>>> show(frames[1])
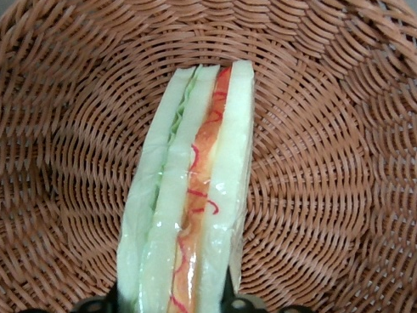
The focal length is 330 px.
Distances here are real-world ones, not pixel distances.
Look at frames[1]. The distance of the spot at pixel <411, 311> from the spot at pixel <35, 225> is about 239 millimetres.
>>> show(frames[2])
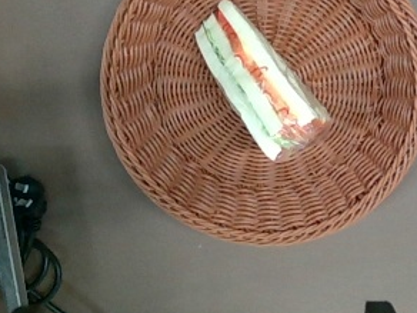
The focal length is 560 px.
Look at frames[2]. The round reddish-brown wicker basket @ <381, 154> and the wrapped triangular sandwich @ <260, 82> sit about 140 millimetres from each other.
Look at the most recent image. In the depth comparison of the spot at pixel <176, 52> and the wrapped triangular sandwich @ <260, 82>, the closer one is the wrapped triangular sandwich @ <260, 82>.
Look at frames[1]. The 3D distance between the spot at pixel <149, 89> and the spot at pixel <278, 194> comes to 108 millimetres.
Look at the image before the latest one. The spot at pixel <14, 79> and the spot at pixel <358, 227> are 228 millimetres apart.
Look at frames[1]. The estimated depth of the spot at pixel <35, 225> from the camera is 225 millimetres.
